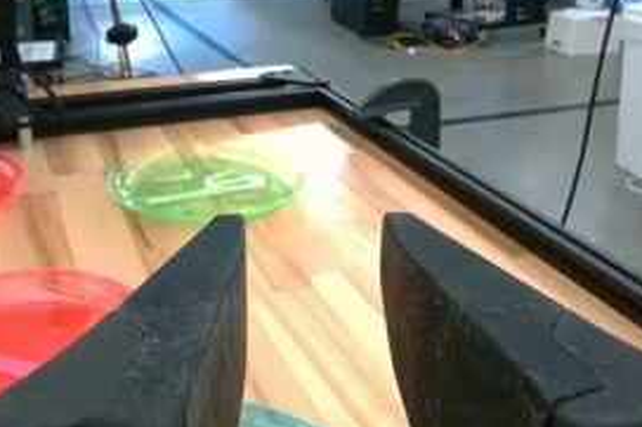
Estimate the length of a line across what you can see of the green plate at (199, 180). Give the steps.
True span: about 15.7 cm
Opposite edges: (109, 185), (298, 185)
Span in pixels = 298 - 109 = 189 px
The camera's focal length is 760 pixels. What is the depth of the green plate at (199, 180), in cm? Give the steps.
Distance from the camera = focal length * true span / span in pixels = 760 * 15.7 / 189 = 63.1 cm
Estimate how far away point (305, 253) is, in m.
0.530
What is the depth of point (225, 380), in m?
0.077
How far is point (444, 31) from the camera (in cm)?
453.0
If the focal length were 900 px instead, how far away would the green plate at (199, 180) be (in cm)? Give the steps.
Distance from the camera = focal length * true span / span in pixels = 900 * 15.7 / 189 = 74.8 cm
